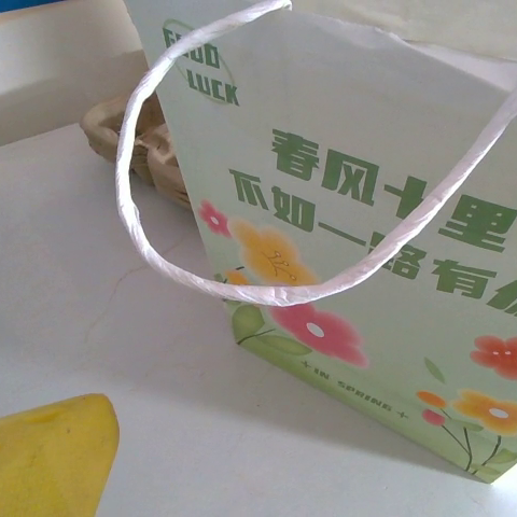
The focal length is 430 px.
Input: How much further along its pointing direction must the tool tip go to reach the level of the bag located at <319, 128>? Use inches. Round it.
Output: around 3 inches
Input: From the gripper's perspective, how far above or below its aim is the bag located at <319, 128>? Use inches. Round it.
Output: up by 2 inches
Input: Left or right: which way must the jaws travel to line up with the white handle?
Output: left
